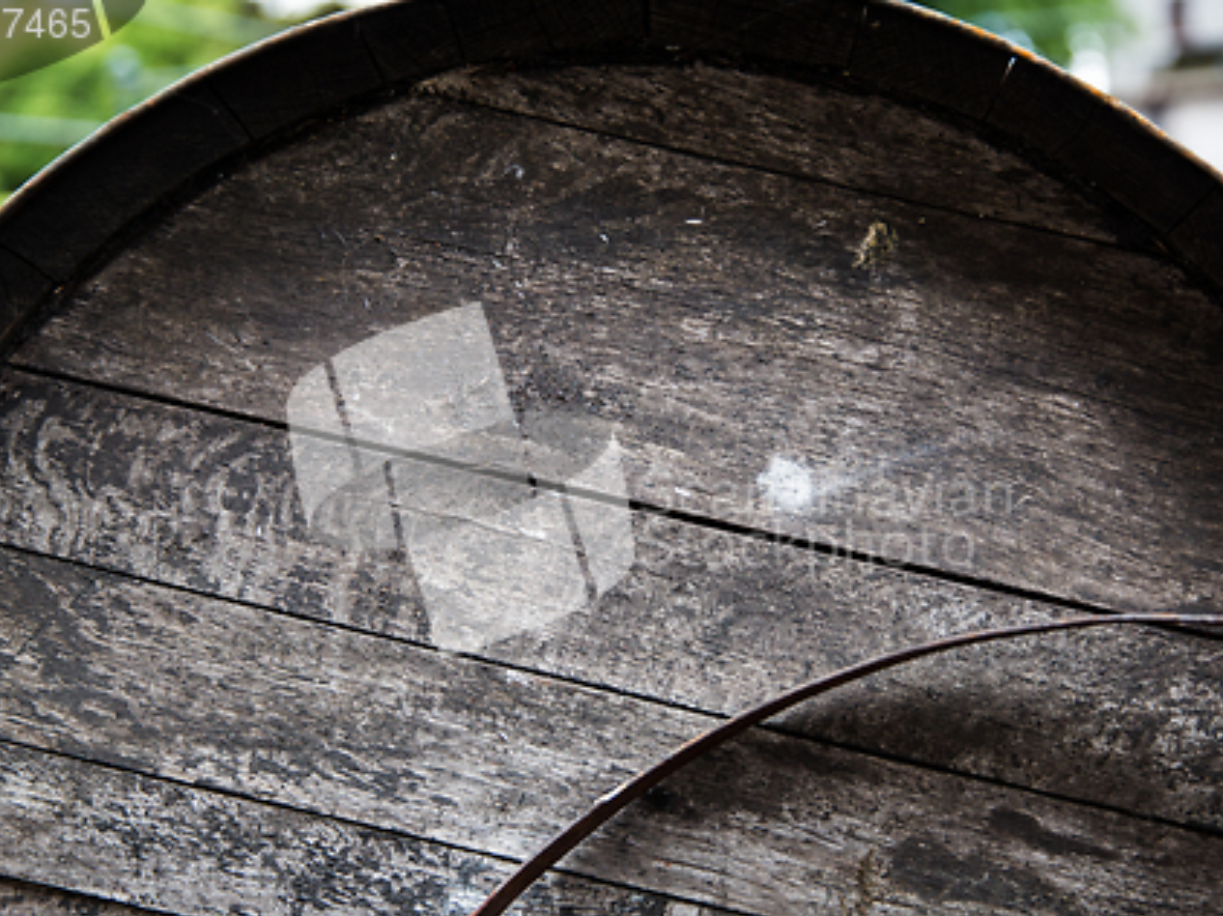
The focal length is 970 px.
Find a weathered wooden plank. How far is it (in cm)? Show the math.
Position in the image: (792, 134)
Endpoints: (433, 82), (1117, 227)
Apparent span = sqrt((1117 - 433)**2 + (227 - 82)**2) = 699 px
True span ~ 31.0 cm
Distance = focal length * true span / apparent span = 970 * 31.0 / 699 = 43.0 cm
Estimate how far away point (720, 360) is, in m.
0.44
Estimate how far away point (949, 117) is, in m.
0.42
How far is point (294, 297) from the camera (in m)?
0.44
